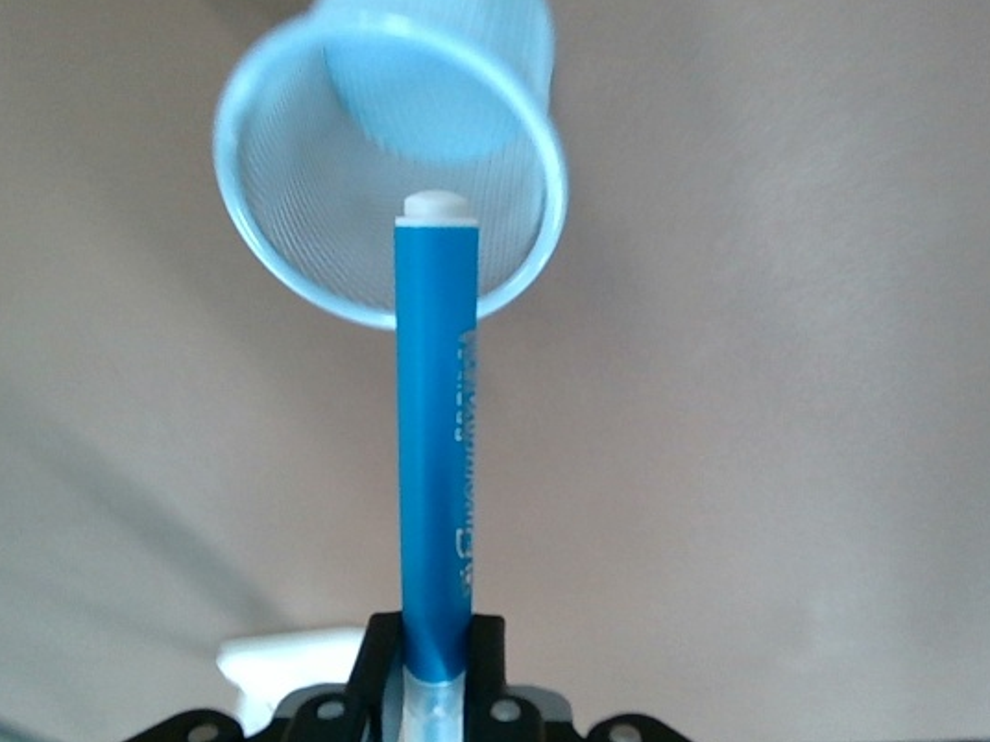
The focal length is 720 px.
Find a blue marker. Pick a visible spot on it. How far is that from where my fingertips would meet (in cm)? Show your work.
Where the fingertips would meet: pixel (441, 659), depth: about 16.4 cm
Blue marker: pixel (436, 235), depth: about 12.7 cm
Ahead = object depth - fingertip depth = 12.7 - 16.4 = -3.7 cm
Right of the fingertips: about 0.2 cm
Down from the fingertips: about -8.9 cm
Straight-line distance = sqrt(ahead^2 + right^2 + down^2) = sqrt((-3.7)^2 + 0.2^2 + (-8.9)^2) = 9.6 cm
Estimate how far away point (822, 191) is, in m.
0.272
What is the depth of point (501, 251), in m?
0.209
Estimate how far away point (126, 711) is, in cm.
76.9
